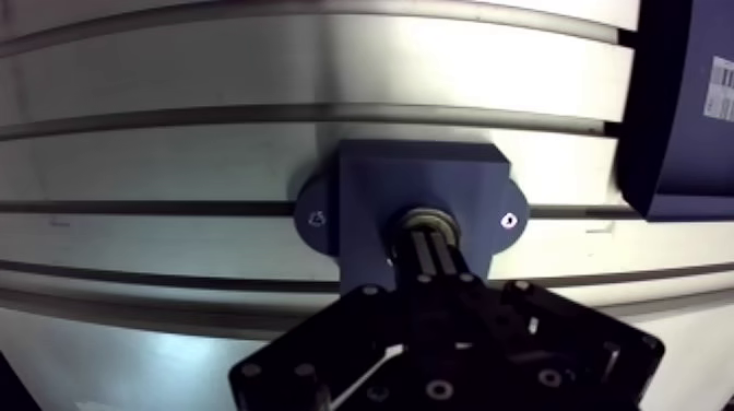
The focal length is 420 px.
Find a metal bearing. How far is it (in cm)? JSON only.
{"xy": [428, 221], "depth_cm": 17.9}
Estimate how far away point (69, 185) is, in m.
0.20
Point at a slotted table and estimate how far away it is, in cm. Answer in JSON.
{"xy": [164, 142], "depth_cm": 19.3}
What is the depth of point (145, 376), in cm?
26.1
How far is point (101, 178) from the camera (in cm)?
20.2
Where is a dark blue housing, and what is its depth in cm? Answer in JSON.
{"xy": [371, 186], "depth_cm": 17.9}
